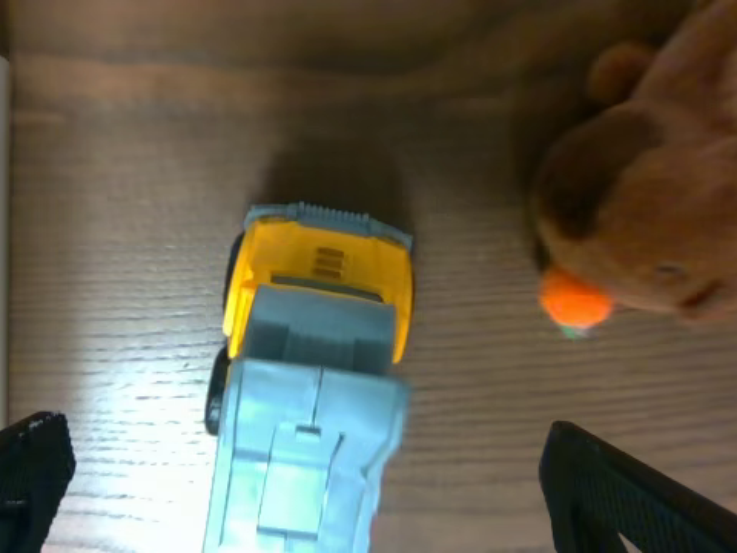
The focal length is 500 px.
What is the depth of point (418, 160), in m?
0.188
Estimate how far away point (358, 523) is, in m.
0.141
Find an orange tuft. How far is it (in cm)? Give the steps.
Pixel: (578, 306)
Opposite edges: (541, 286), (602, 320)
Size in pixels = sqrt((602 - 541)**2 + (320 - 286)**2) = 70 px
Physical size ~ 2.2 cm
Depth = focal length * physical size / size in pixels = 500 * 2.2 / 70 = 15.7 cm
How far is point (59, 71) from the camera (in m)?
0.184
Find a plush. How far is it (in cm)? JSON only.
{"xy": [664, 198], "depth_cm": 13.0}
